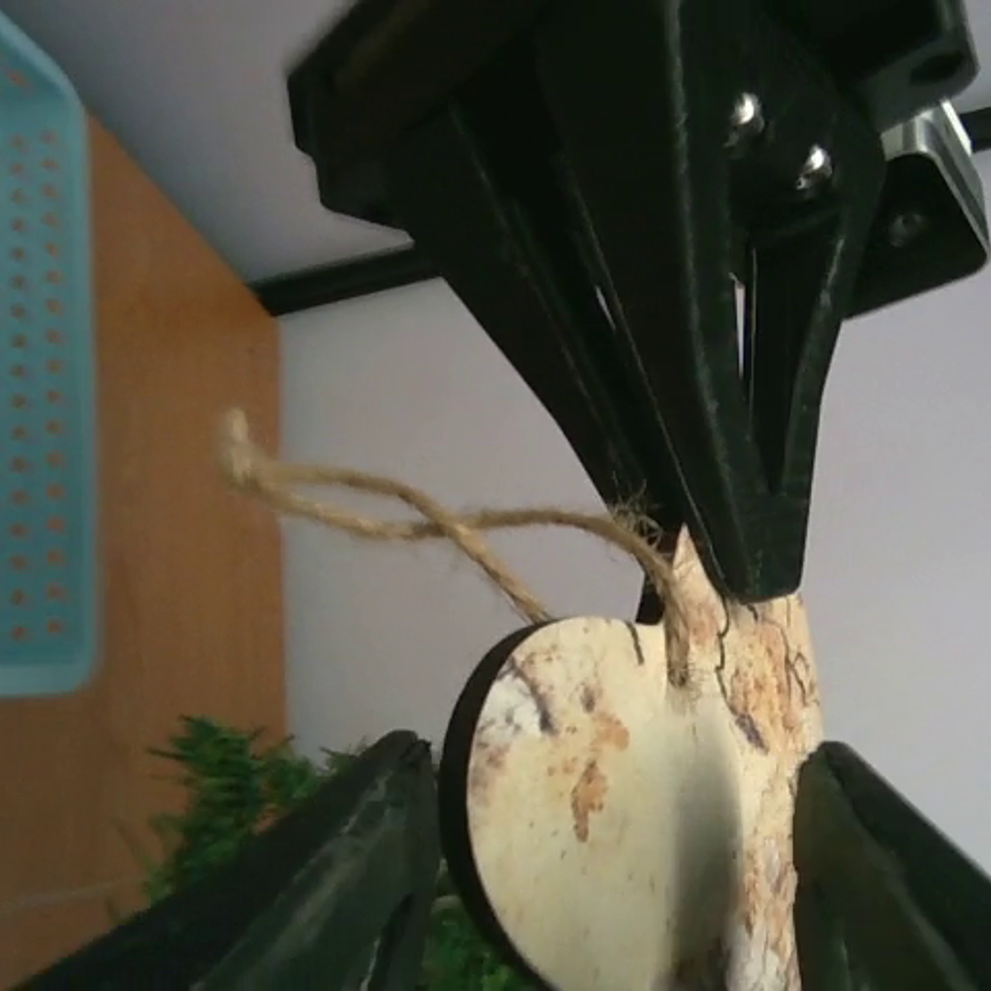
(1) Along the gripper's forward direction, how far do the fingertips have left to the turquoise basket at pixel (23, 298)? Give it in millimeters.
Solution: 296 mm
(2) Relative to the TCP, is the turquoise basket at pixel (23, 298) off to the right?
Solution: Nope
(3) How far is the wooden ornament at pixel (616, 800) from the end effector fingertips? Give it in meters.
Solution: 0.011 m
